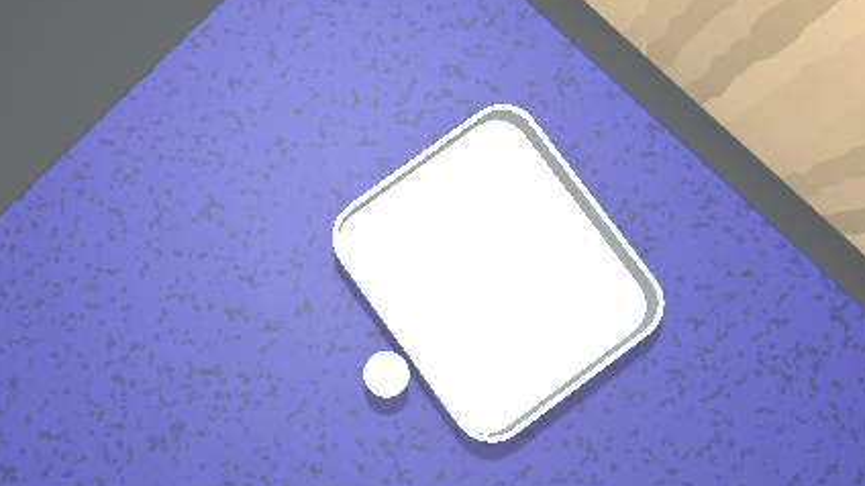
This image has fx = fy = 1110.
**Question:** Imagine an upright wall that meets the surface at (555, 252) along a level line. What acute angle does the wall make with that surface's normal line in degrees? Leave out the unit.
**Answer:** 0

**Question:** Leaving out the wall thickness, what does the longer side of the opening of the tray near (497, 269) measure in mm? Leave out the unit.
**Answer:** 225

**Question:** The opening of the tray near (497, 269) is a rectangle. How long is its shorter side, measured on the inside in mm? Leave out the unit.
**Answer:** 196

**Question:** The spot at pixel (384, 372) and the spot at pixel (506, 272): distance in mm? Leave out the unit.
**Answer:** 145

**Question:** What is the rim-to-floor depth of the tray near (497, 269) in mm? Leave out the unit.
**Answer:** 43

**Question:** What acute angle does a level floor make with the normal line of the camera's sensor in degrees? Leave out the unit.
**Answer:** 83

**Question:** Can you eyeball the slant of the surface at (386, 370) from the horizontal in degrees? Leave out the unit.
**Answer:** 0

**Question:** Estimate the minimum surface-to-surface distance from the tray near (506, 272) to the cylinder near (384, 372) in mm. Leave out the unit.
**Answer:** 6

